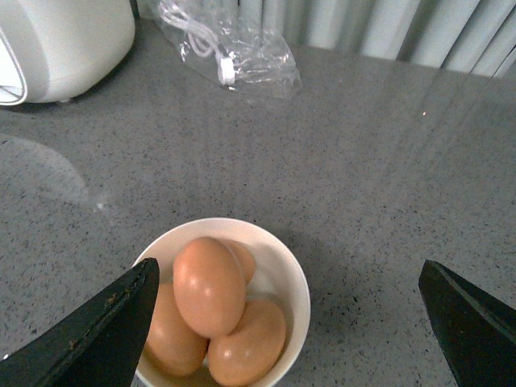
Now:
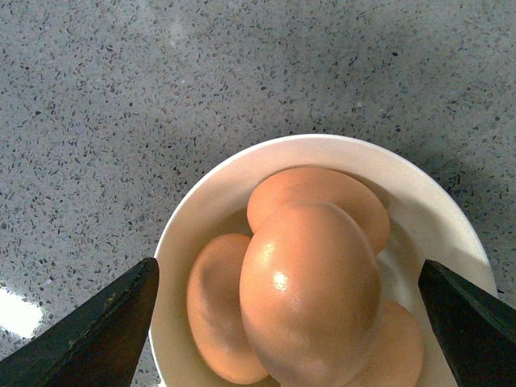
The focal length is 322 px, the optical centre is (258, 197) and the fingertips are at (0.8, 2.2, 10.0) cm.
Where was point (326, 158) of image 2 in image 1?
[215, 232]
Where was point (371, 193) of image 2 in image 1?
[242, 247]
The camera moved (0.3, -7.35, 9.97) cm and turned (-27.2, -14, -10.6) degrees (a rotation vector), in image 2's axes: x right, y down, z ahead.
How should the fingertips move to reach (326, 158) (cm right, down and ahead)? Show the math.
Match in image 1: (215, 232)
Lens distortion: small
Corrected for the turn = (215, 232) rotated by (27.2, 14, 10.6) degrees = (304, 72)
Disparity in y = 72 - 158 = -86 px
Pixels from centre = 72 - 197 = -125 px
Depth = (focal length * move down - pixels from centre * move ahead) / disparity = (322 * (-7.35) - (-125) * 9.97) / (-86) = (-2366.7 - (-1246.25)) / (-86) = -1120.45 / (-86) = 13.0 cm
Right of the camera = (x - centre x) * depth / focal length = (326 - 258) * 13.0 / 322 = 2.7 cm
Down from the camera = (y - centre y) * depth / focal length = (158 - 197) * 13.0 / 322 = -1.6 cm
Offset = (right, down, depth) - fingertips = (2.7, -1.6, 13.0) - (0.8, 2.2, 10.0) = (1.9, -3.8, 3.0) cm
If I closed now, would that point be between the fingertips? no
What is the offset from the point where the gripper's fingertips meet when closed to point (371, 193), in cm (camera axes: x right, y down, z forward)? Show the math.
Match in image 1: (242, 247)
Lens distortion: small
Corrected for the turn = (242, 247) rotated by (27.2, 14, 10.6) degrees = (329, 93)
Disparity in y = 93 - 193 = -100 px
Pixels from centre = 93 - 197 = -104 px
Depth = (focal length * move down - pixels from centre * move ahead) / disparity = (322 * (-7.35) - (-104) * 9.97) / (-100) = (-2366.7 - (-1036.88)) / (-100) = -1329.82 / (-100) = 13.3 cm
Right of the camera = (x - centre x) * depth / focal length = (371 - 258) * 13.3 / 322 = 4.7 cm
Down from the camera = (y - centre y) * depth / focal length = (193 - 197) * 13.3 / 322 = -0.2 cm
Offset = (right, down, depth) - fingertips = (4.7, -0.2, 13.3) - (0.8, 2.2, 10.0) = (3.9, -2.4, 3.3) cm
If I closed now, would that point be between the fingertips? no
